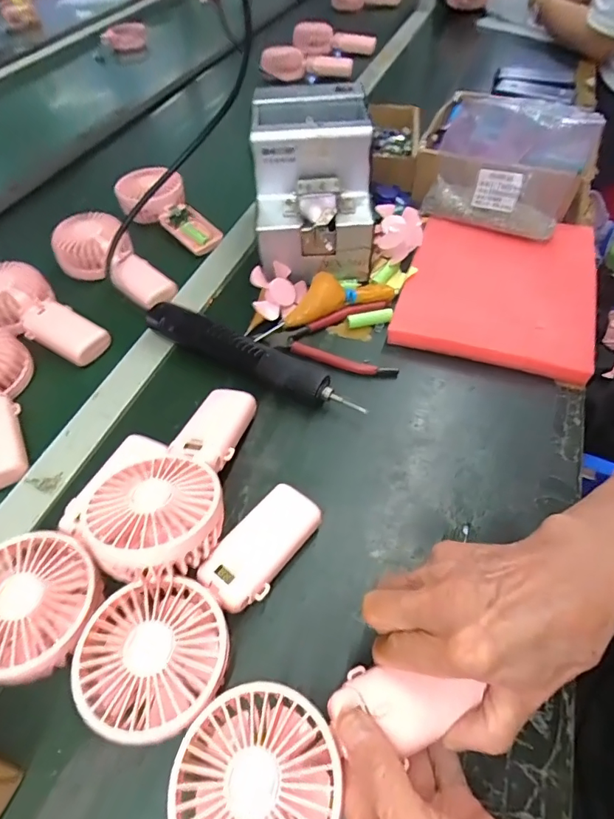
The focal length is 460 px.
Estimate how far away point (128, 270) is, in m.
0.544
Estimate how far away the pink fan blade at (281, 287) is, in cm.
50.6
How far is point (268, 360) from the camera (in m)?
0.439
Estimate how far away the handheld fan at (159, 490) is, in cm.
35.2
